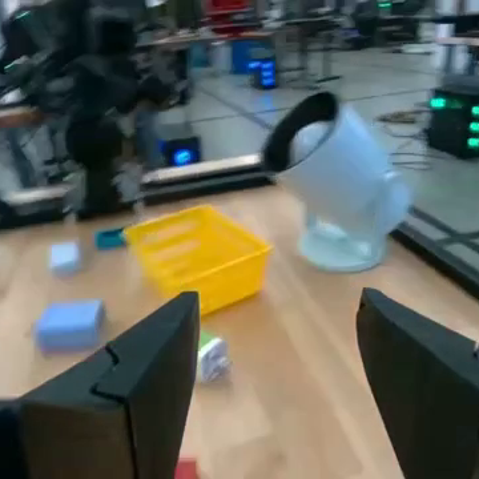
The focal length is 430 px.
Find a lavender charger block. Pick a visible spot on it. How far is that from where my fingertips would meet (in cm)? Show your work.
Where the fingertips would meet: at (284, 311), depth ~ 10.9 cm
Lavender charger block: at (71, 321), depth ~ 40.6 cm
Ahead = object depth - fingertip depth = 40.6 - 10.9 = 29.7 cm
Right of the fingertips ~ -17.2 cm
Down from the fingertips ~ 6.0 cm
Distance = sqrt(ahead**2 + right**2 + down**2) = sqrt(29.7**2 + (-17.2)**2 + 6.0**2) = 34.8 cm
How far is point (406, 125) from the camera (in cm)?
425.5
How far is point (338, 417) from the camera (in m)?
0.318
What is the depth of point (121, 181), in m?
0.702
